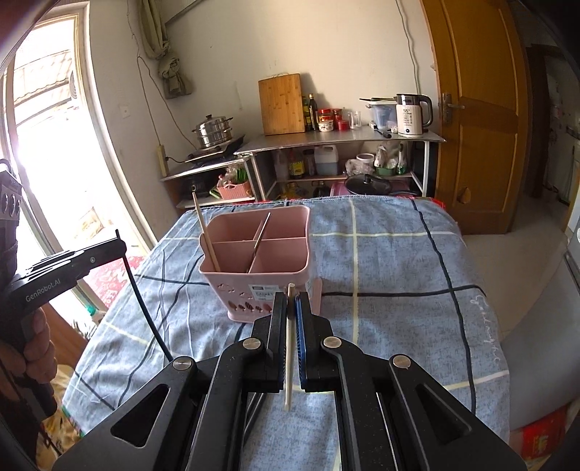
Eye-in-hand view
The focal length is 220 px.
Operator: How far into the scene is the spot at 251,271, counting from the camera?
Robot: About 27.8 centimeters
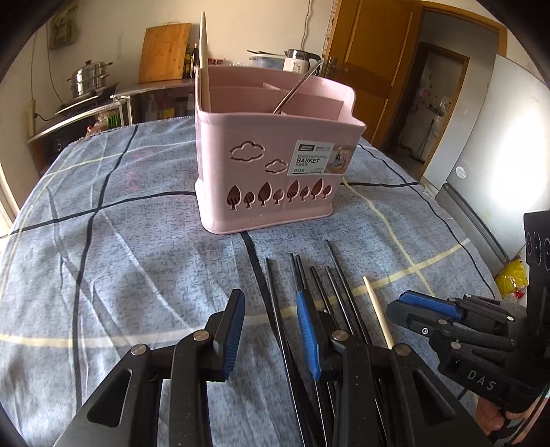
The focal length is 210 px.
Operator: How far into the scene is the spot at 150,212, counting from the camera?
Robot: About 19.2 centimeters
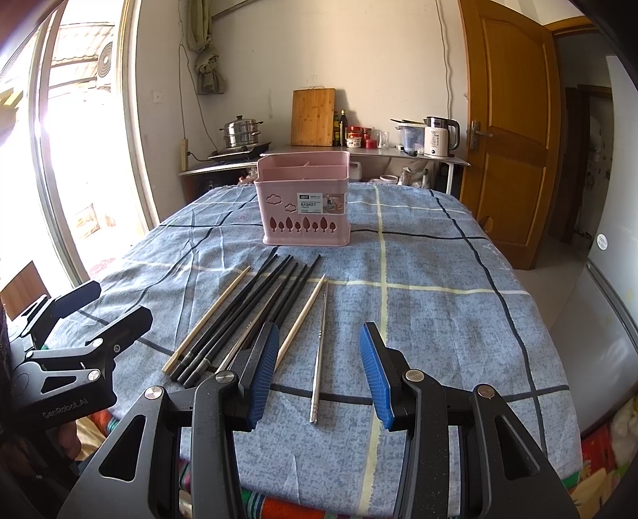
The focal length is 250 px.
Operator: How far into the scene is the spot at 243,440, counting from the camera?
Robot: About 15.2 centimeters
